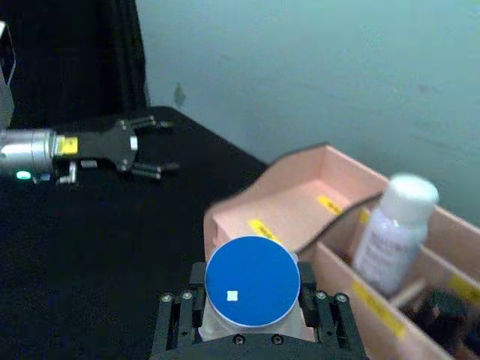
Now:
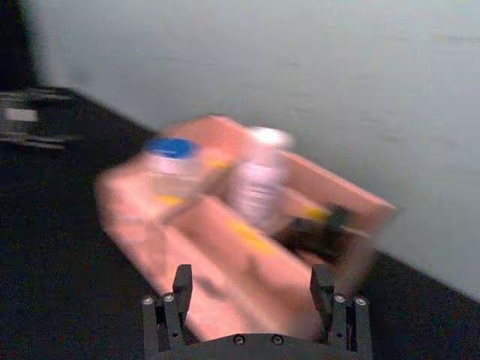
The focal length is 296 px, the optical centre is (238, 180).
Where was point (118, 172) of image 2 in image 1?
[222, 206]
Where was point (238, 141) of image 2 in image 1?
[353, 178]
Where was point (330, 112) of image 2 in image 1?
[476, 150]
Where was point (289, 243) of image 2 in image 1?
[431, 324]
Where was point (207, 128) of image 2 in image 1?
[315, 160]
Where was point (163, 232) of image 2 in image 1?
hidden
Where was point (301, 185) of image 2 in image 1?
[435, 240]
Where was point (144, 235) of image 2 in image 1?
hidden
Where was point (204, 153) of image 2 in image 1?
[310, 187]
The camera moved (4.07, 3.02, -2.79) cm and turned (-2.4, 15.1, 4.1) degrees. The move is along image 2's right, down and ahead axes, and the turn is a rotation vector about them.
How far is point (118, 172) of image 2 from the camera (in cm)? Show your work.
In image 1: (222, 206)
Lens distortion: small
Without the rotation = (222, 206) rotated by (2.4, -15.1, -4.1) degrees = (143, 198)
Disparity in y = 198 − 172 = 26 px
Pixels from centre = 198 − 180 = 18 px
Depth = (focal length × move down − pixels from centre × move ahead) ÷ disparity = (296 × 3.02 − 18 × (-2.79)) ÷ 26 = (893.92 − (-50.22)) ÷ 26 = 944.14 ÷ 26 = 36.3 cm
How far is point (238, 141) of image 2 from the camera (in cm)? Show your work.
In image 1: (353, 178)
Lens distortion: small
Without the rotation = (353, 178) rotated by (2.4, -15.1, -4.1) degrees = (269, 161)
Disparity in x = 269 − 238 = 31 px
Pixels from centre = 269 − 238 = 31 px
Depth = (focal length × move right − pixels from centre × move ahead) ÷ disparity = (296 × 4.07 − 31 × (-2.79)) ÷ 31 = (1204.72 − (-86.49)) ÷ 31 = 1291.21 ÷ 31 = 41.7 cm
